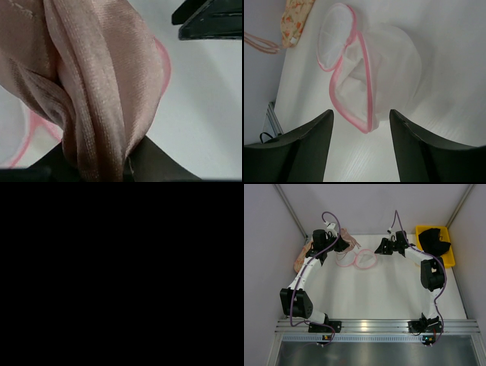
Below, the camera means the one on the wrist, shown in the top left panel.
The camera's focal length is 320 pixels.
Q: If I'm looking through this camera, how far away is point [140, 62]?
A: 10.5 centimeters or so.
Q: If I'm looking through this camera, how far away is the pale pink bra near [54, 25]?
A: 8.4 centimeters or so.
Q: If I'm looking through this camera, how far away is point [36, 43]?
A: 8.9 centimeters or so.
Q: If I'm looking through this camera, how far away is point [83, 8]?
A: 8.6 centimeters or so.
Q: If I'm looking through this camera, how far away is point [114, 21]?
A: 10.1 centimeters or so.
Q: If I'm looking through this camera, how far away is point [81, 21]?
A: 8.4 centimeters or so.
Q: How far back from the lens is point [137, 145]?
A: Estimated at 9.7 centimeters.
